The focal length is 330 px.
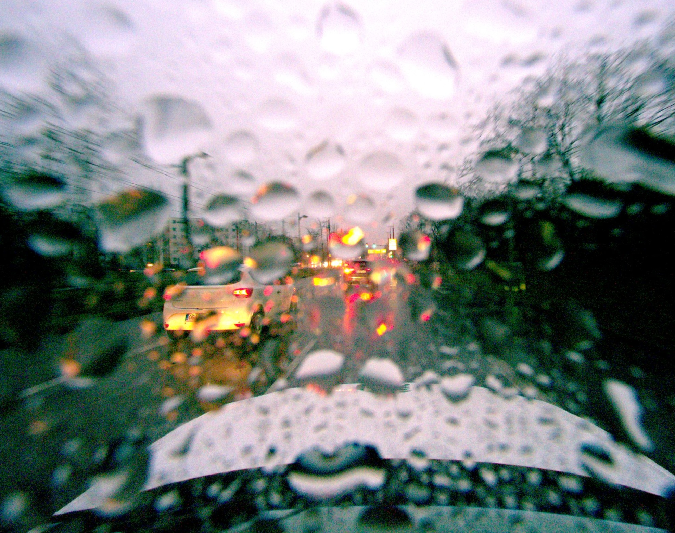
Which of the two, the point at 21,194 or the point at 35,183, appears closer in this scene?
the point at 35,183

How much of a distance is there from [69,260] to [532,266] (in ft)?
172

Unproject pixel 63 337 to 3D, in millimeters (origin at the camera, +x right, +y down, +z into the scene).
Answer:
(-5819, 1502, 8054)

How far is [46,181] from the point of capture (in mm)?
22101

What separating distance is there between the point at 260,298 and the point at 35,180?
69.8 ft

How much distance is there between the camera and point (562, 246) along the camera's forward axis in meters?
19.8

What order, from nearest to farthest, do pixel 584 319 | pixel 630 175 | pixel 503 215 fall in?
pixel 584 319
pixel 630 175
pixel 503 215

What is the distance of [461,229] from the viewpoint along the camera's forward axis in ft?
135

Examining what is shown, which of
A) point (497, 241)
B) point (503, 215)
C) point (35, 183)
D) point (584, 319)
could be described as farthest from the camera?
point (503, 215)

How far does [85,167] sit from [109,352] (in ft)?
23.4

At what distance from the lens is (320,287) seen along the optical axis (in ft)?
56.0

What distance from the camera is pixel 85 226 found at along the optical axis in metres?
10.4

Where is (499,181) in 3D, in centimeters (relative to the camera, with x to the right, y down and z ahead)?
(877, -450, 1670)

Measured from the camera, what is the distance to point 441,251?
1911 inches

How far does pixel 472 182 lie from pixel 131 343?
724 inches

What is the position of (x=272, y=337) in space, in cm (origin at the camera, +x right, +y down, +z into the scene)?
(-120, 135, 674)

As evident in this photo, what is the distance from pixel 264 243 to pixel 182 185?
154 ft

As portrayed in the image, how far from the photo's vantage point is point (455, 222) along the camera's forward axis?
121ft

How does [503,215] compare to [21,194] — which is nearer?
[21,194]

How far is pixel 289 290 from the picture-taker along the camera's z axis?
9.02m

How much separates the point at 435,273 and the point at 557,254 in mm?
16015

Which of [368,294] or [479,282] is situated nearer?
[368,294]

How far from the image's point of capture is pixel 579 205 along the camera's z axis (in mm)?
18026
